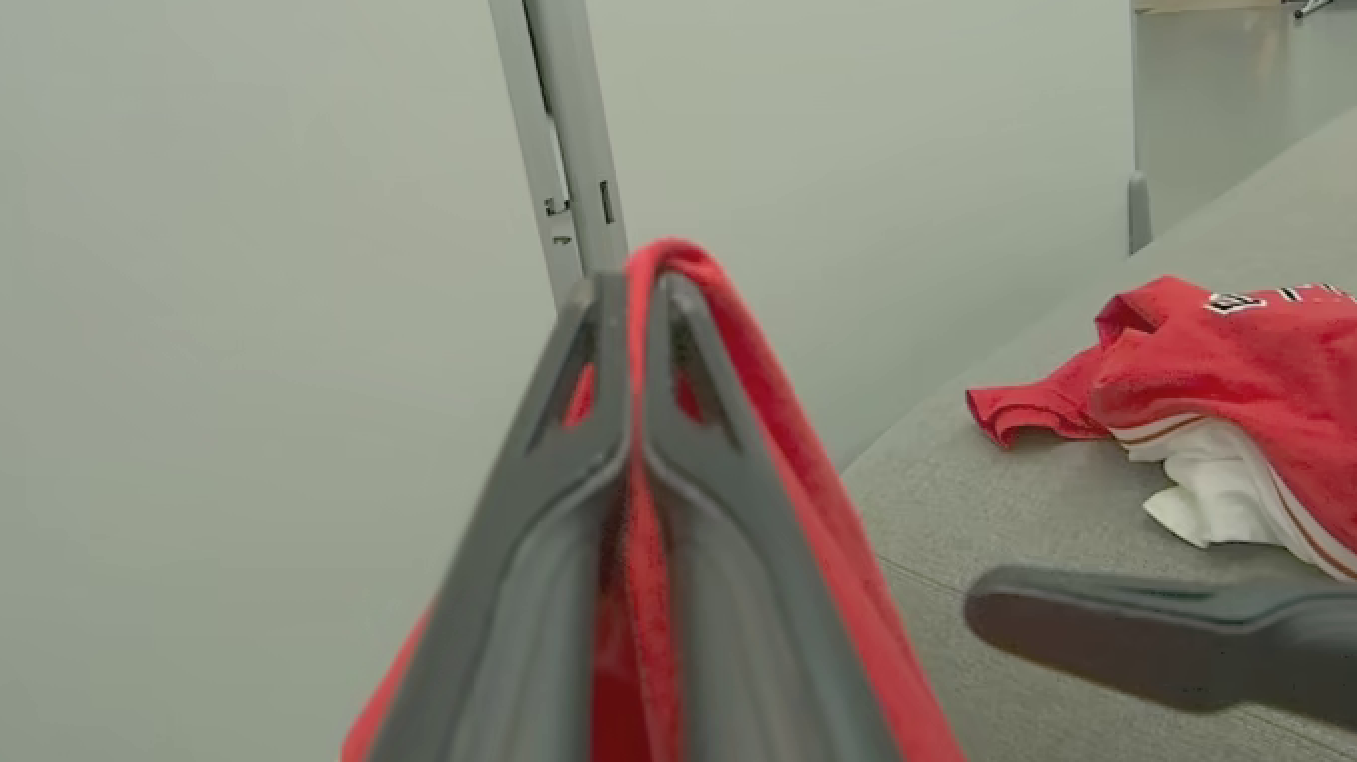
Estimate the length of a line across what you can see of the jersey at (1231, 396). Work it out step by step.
True size ≈ 12.4 cm
Opposite edges: (1189, 543), (1262, 289)
Size in the image = √((1262 − 1189)² + (543 − 289)²) = 264 px
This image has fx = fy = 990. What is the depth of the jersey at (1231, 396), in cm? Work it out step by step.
Depth = focal length × true size ÷ size in the image = 990 × 12.4 ÷ 264 = 46.5 cm
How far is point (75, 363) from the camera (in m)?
0.540
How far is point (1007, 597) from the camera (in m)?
0.119
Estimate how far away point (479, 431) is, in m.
0.716
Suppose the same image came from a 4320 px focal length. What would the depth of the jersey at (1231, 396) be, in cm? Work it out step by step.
Depth = focal length × true size ÷ size in the image = 4320 × 12.4 ÷ 264 = 202.9 cm
